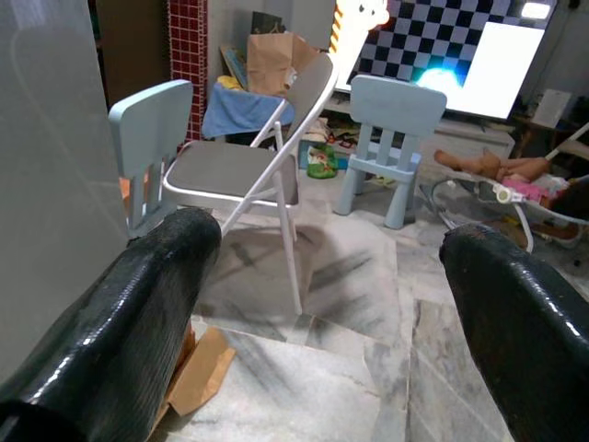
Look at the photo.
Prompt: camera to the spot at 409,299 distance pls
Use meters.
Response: 1.293

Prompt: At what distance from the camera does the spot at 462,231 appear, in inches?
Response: 3.9

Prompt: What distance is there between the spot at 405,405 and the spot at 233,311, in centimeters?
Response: 53.8

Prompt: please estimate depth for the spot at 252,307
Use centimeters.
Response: 115.6

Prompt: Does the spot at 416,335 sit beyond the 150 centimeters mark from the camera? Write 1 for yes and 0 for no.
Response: 0

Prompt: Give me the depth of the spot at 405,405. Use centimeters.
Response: 94.9

